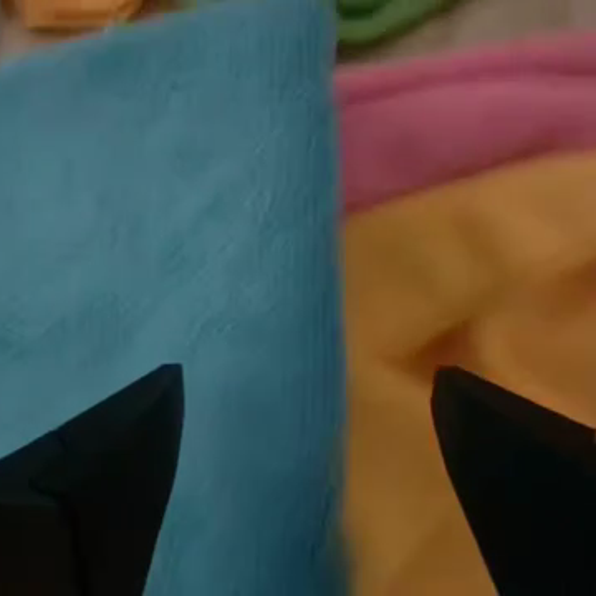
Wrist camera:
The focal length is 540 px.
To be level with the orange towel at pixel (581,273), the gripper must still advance 4.6cm.
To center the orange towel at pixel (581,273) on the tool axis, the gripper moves 7.6cm to the right and 1.2cm up.
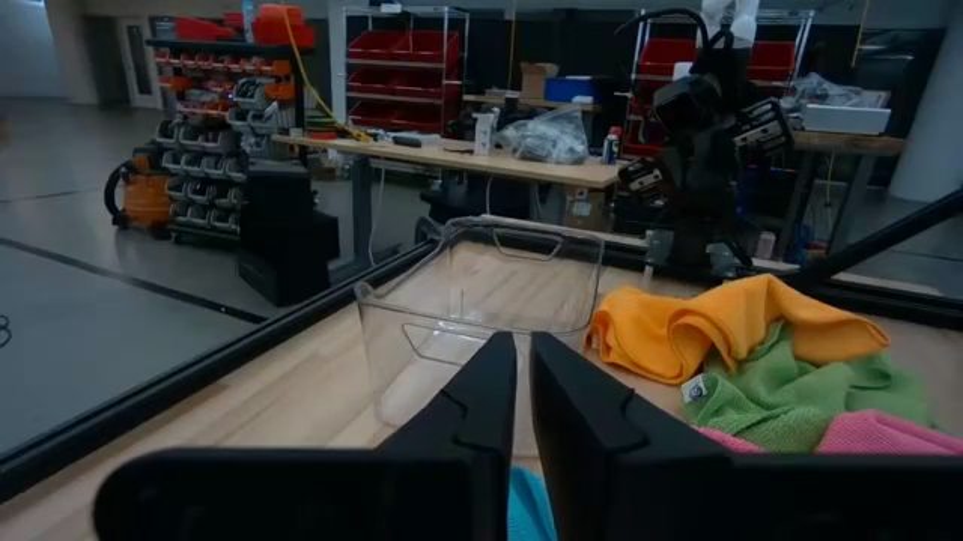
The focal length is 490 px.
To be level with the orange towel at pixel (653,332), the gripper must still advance 33.4cm.
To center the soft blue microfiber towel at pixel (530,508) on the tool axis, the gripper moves 1.5cm to the right and 16.0cm down.
